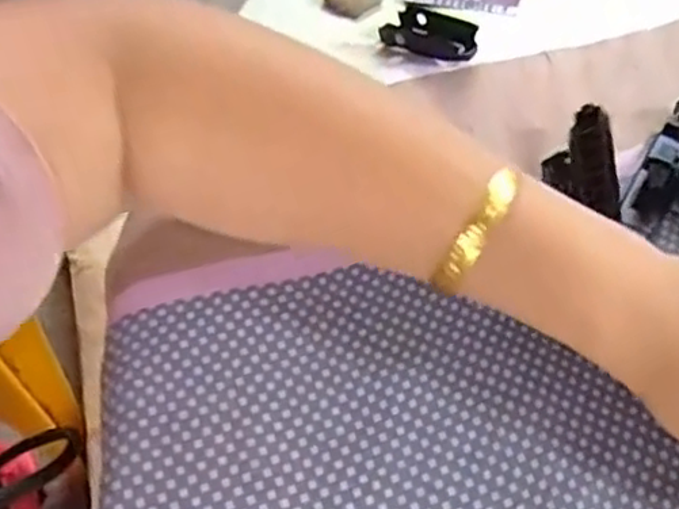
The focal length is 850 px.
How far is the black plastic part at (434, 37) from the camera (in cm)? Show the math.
Opposite edges: (380, 27), (476, 52)
Actual span ≈ 4.8 cm
Span in pixels = √((476 - 380)² + (52 - 27)²) = 99 px
Depth = focal length × actual span / span in pixels = 850 × 4.8 / 99 = 41.2 cm
